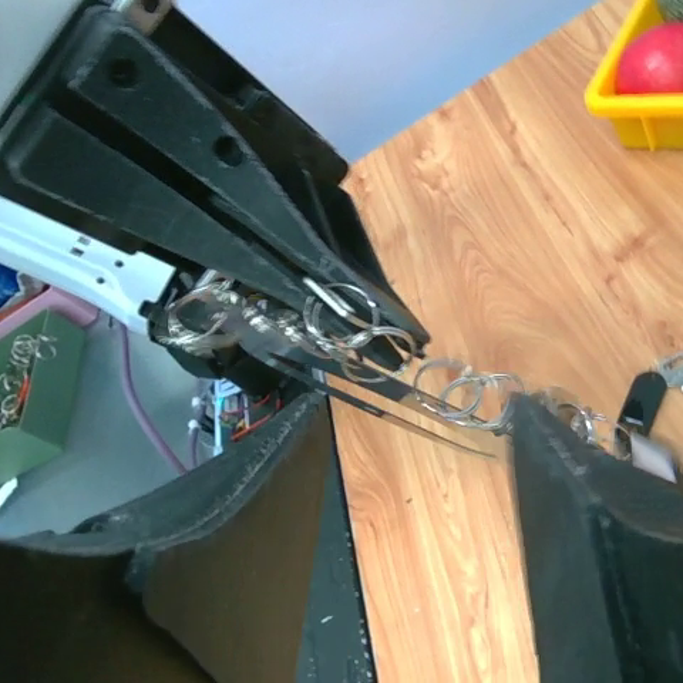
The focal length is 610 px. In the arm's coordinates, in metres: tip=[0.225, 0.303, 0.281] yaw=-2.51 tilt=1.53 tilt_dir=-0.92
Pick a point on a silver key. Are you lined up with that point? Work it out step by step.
Silver key: at (680, 366)
Spot straight below the gripper: (630, 626)
Gap right in the image: about 0.063 m
Gap up in the image: about 0.151 m
Image right, in the arm's axes = (cos(yaw), sin(yaw)) = (cos(-2.51), sin(-2.51)) = (-0.807, -0.590)
Image up, in the arm's axes = (-sin(yaw), cos(yaw)) = (0.590, -0.807)
Move = gap right * image right + gap up * image up = 0.063 * (-0.807, -0.590) + 0.151 * (0.590, -0.807) = (0.038, -0.159) m
Goal = tip + move = (0.225, 0.303) + (0.038, -0.159) = (0.263, 0.144) m
Length of the move = sqrt(0.038^2 + (-0.159)^2) = 0.163 m
Lined up (within 0.02 m)? 0.163 >= 0.02, so no
